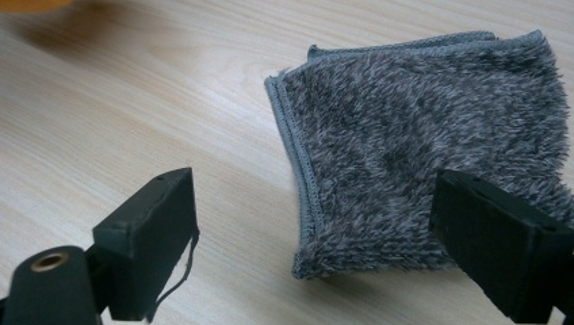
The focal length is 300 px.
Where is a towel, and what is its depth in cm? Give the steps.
Position in the image: (433, 136)
Edges: (291, 165), (567, 139)
Apparent size = √((567 − 291)² + (165 − 139)²) = 277 px
True size ≈ 13.8 cm
Distance = focal length × true size ÷ apparent size = 300 × 13.8 ÷ 277 = 14.9 cm
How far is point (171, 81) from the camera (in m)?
0.20
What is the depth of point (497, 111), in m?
0.14
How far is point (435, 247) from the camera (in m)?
0.11
